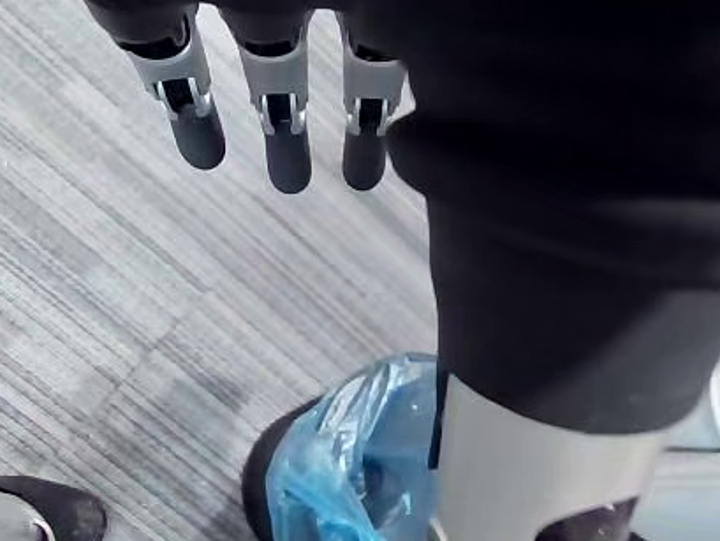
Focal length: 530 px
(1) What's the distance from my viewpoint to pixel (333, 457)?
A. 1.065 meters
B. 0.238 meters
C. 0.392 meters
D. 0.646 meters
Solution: C.
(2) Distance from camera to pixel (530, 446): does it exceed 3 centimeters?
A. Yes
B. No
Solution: A.
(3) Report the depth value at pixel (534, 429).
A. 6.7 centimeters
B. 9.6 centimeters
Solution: A.
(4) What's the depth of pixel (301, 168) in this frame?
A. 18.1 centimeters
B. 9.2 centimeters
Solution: A.
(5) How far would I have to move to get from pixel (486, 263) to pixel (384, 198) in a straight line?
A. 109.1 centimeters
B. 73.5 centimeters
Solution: B.
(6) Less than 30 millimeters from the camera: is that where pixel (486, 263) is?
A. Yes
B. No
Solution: B.
